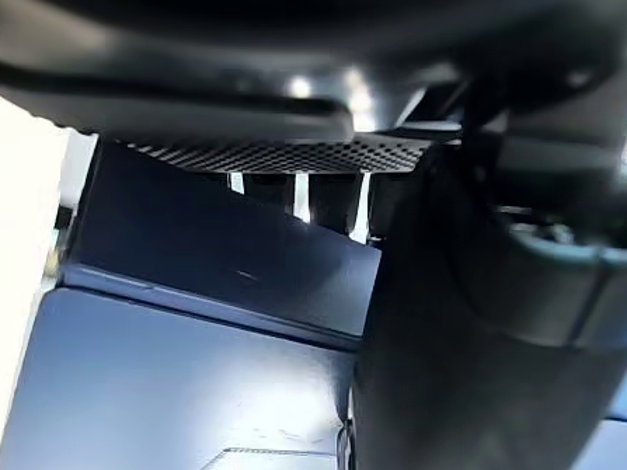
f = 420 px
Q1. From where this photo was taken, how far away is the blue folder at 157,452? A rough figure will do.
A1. approx. 12cm

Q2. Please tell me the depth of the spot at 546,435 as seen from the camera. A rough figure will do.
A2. approx. 5cm

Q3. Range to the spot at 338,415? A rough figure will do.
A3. approx. 10cm

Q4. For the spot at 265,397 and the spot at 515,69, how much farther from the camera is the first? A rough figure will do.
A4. approx. 5cm

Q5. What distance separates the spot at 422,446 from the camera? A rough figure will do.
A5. approx. 6cm

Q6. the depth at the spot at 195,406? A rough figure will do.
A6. approx. 10cm

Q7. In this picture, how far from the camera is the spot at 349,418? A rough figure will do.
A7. approx. 8cm

